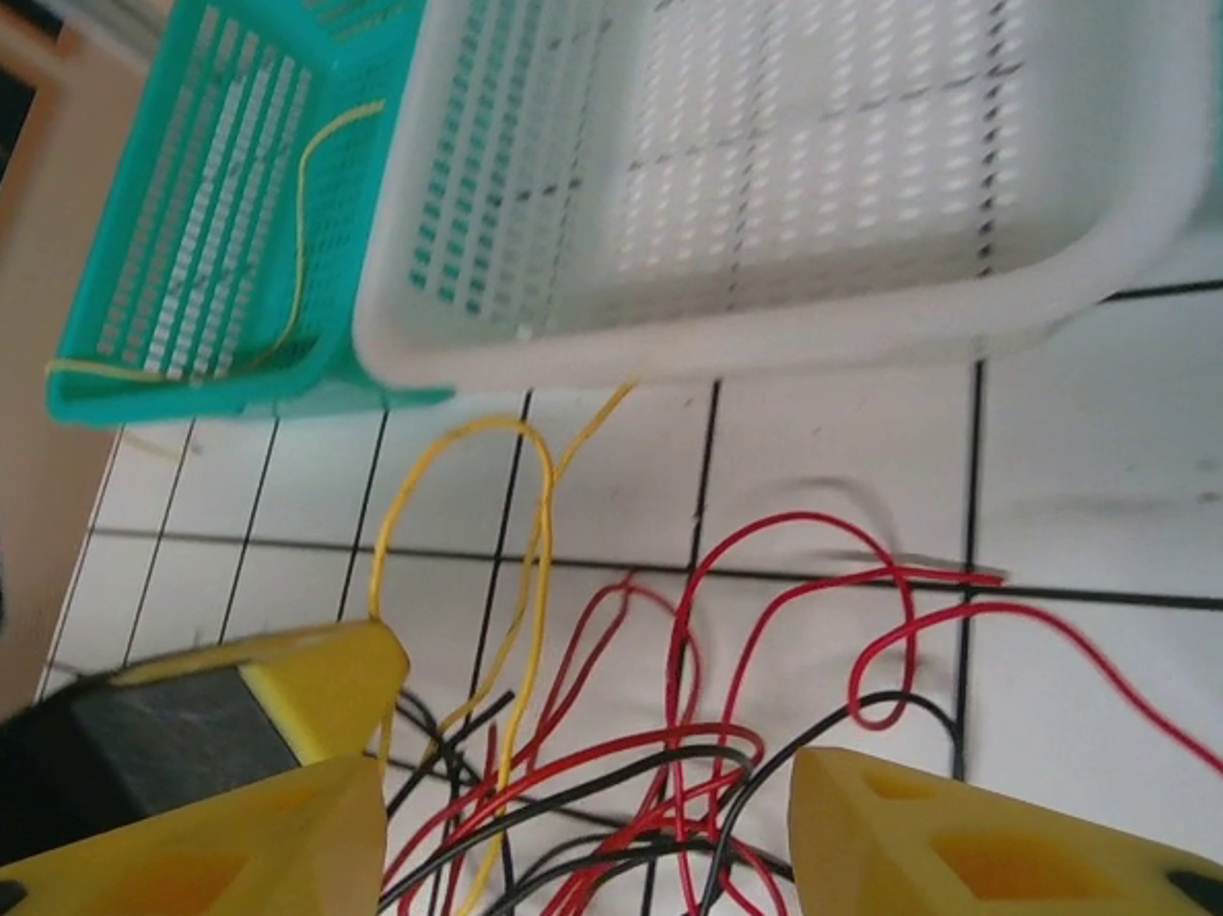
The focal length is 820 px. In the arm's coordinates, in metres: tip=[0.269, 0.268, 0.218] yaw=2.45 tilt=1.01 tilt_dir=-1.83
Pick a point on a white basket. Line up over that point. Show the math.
White basket: at (643, 184)
Spot straight below the gripper: (950, 824)
Gap right in the picture ≈ -0.080 m
Gap up in the picture ≈ 0.287 m
Picture right, in the arm's axes = (cos(yaw), sin(yaw)) = (cos(2.45), sin(2.45)) = (-0.770, 0.638)
Picture up, in the arm's axes = (-sin(yaw), cos(yaw)) = (-0.638, -0.770)
Move = gap right · picture right + gap up · picture up = -0.080 · (-0.770, 0.638) + 0.287 · (-0.638, -0.770) = (-0.122, -0.272) m
Target = tip + move = (0.269, 0.268) + (-0.122, -0.272) = (0.147, -0.004) m
Distance to move = √((-0.122)² + (-0.272)²) = 0.298 m
Lined up before the move (within 0.02 m)? 0.298 ≥ 0.02, so no
